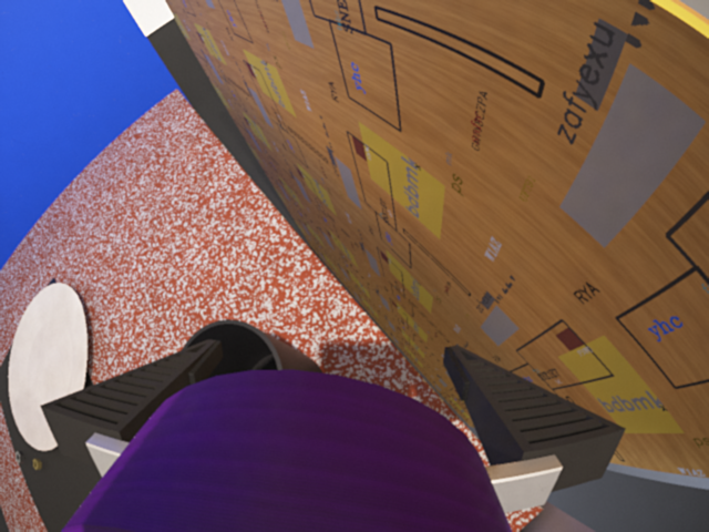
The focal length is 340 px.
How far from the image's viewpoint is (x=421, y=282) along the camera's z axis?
368 mm

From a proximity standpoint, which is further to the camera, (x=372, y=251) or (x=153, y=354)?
(x=372, y=251)

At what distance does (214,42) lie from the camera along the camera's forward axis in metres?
0.38

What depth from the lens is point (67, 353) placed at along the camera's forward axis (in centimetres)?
36.9

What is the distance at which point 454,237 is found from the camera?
224 mm

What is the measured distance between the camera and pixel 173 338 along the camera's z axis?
35.3 centimetres

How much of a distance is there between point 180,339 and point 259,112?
332 mm

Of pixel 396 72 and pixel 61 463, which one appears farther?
pixel 61 463

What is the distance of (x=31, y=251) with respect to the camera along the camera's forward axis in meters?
0.49

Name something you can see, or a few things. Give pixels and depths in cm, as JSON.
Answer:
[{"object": "nut", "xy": [37, 463], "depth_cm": 29.9}, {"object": "plate", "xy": [47, 359], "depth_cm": 37.2}]

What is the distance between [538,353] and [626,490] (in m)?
1.23

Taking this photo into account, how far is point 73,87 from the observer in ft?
1.65

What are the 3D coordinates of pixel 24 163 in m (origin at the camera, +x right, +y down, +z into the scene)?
(-0.775, -0.241, 0.516)

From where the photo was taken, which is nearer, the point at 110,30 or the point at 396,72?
the point at 396,72

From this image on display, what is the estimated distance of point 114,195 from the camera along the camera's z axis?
0.48 meters

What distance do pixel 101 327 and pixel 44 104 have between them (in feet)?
1.83

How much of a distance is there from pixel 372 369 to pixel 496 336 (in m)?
0.12

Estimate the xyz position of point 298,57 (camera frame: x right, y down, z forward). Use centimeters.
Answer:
(-4.1, -15.4, 22.0)
